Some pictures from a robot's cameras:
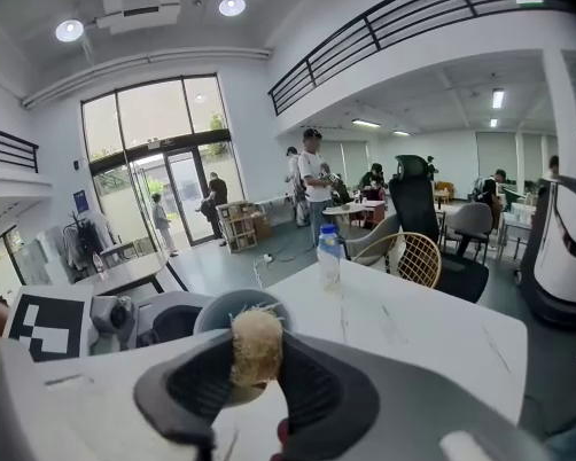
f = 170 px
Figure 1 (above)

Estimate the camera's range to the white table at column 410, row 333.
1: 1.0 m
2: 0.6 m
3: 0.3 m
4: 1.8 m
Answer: 3
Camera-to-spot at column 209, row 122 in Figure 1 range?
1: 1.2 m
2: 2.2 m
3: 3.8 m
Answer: 3
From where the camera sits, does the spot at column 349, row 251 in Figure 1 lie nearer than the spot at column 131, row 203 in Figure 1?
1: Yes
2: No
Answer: 1
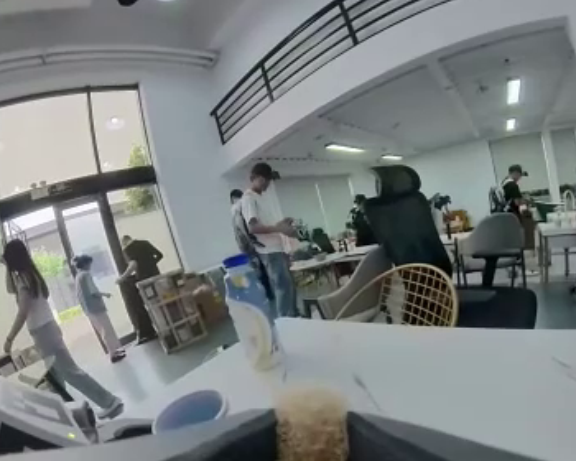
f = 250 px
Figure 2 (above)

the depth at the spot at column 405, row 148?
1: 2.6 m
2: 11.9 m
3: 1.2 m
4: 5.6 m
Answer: 4
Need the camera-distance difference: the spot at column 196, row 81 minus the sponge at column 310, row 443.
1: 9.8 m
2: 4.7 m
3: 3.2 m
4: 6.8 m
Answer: 2
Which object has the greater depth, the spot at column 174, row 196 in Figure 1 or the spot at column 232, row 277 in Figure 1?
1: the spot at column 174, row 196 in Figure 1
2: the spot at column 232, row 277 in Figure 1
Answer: 1
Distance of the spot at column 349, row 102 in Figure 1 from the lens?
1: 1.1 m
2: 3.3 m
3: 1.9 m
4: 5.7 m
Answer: 2
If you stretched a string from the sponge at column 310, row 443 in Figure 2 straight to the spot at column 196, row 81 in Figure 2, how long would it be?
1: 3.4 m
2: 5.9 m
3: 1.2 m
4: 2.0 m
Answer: 2
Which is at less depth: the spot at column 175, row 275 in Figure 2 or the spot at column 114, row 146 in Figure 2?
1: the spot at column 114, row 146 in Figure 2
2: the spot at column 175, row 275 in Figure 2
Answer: 2
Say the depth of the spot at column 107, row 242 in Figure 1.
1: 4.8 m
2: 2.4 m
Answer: 2
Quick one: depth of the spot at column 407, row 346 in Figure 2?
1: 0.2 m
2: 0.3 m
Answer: 2
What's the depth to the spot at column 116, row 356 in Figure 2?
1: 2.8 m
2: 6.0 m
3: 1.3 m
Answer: 1
